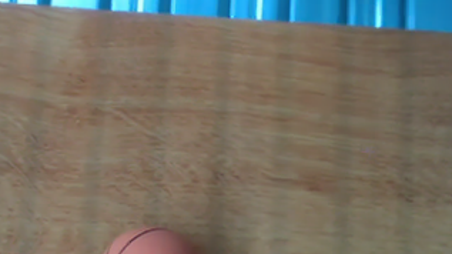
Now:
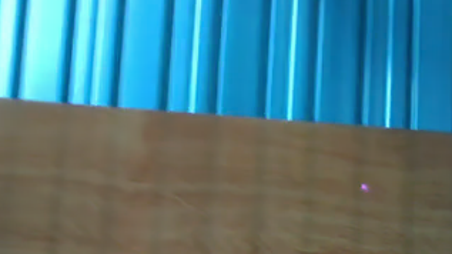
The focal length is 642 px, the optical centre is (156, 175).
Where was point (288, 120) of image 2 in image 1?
[257, 19]
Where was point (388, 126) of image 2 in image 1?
[379, 23]
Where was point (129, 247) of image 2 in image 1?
[60, 174]
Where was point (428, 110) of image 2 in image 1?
[428, 7]
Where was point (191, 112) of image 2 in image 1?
[139, 10]
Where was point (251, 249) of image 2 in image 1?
[211, 175]
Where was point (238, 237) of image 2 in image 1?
[196, 161]
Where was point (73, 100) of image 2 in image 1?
out of view
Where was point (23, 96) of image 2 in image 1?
out of view
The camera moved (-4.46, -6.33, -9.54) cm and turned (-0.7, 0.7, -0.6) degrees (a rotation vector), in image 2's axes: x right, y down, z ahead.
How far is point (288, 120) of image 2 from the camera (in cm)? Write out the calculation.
Same point in image 1: (257, 19)
Lens distortion: small
Corrected for the turn = (257, 19) rotated by (0.7, -0.7, 0.6) degrees = (251, 12)
Shift in y = 12 - 120 = -108 px
Pixels from centre = 12 - 175 = -163 px
Depth = (focal length × move down - pixels from centre × move ahead) / shift = (642 × (-6.33) - (-163) × (-9.54)) / (-108) = (-4063.86 - 1555.02) / (-108) = -5618.88 / (-108) = 52.0 cm
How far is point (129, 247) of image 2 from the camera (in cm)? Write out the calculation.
Same point in image 1: (60, 174)
Lens distortion: small
Corrected for the turn = (60, 174) rotated by (0.7, -0.7, 0.6) degrees = (52, 165)
Shift in y = 165 - 247 = -82 px
Pixels from centre = 165 - 175 = -10 px
Depth = (focal length × move down - pixels from centre × move ahead) / shift = (642 × (-6.33) - (-10) × (-9.54)) / (-82) = (-4063.86 - 95.4) / (-82) = -4159.26 / (-82) = 50.7 cm
